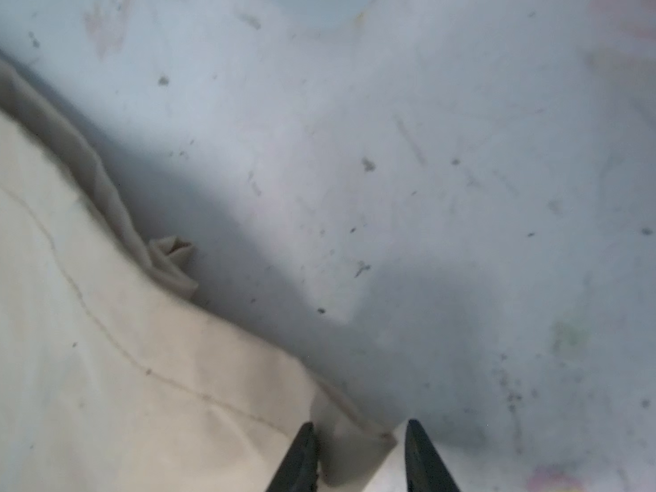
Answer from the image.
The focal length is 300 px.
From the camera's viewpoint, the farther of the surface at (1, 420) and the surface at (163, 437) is the surface at (1, 420).
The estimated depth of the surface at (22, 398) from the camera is 14.3 centimetres.
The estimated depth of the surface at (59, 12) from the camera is 14.9 centimetres.
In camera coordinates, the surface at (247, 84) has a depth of 11.6 centimetres.
